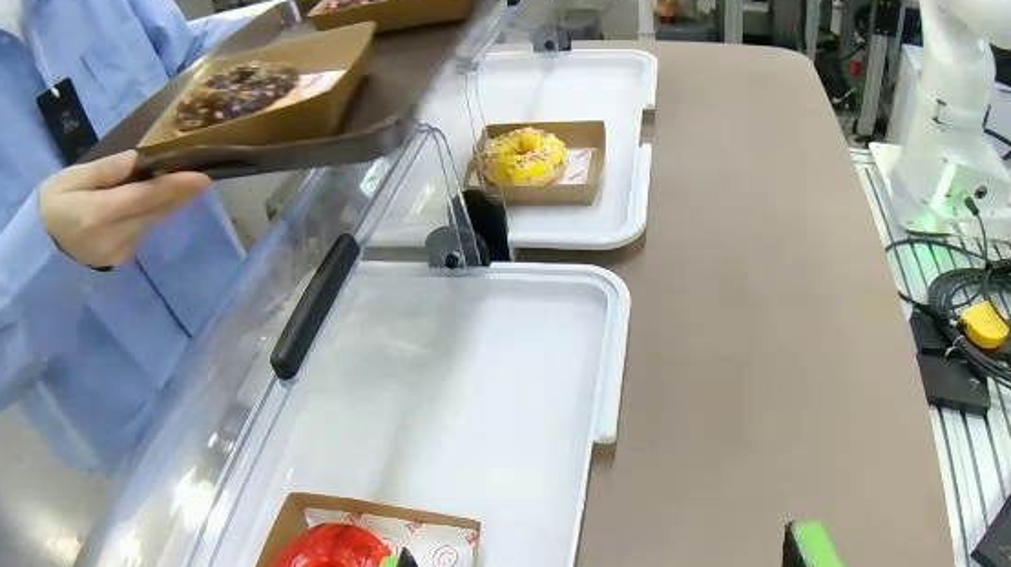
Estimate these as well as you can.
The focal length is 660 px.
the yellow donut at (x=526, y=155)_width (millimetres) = 92
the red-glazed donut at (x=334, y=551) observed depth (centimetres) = 39
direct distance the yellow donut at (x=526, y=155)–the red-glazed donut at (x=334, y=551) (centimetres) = 48
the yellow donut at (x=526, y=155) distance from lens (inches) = 28
